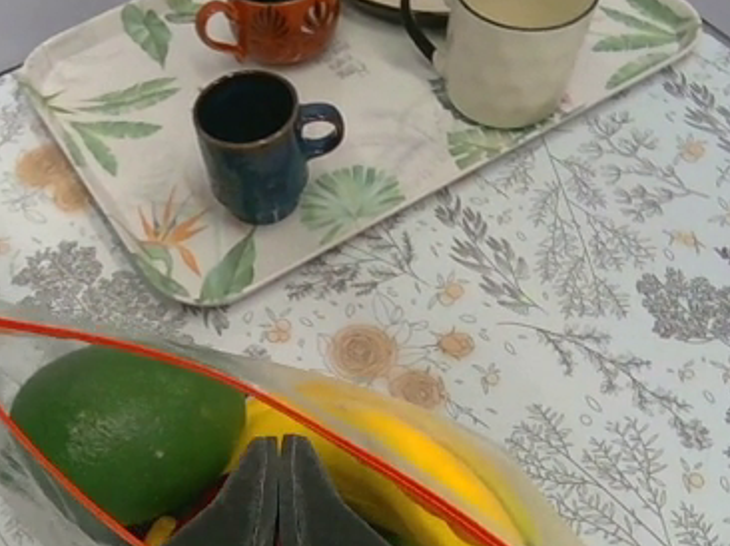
1. Is the dark blue cup located at [250, 116] wider than 3.4 centimeters in width?
yes
2. Going by the picture alone, is the dark blue cup located at [250, 116] up or down from the orange cup located at [280, 4]? One word.
down
3. To put the orange cup located at [280, 4] where the leaf-printed tray located at [112, 84] is, should it go right or left in the photo?
left
4. Considering only horizontal position, should the dark blue cup located at [250, 116] be moved right or left to be centred in the frame?
right
